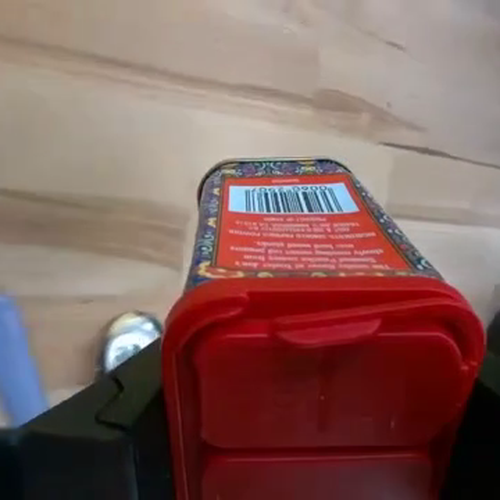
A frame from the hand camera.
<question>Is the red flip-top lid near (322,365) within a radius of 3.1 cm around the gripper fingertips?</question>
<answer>Nope.</answer>
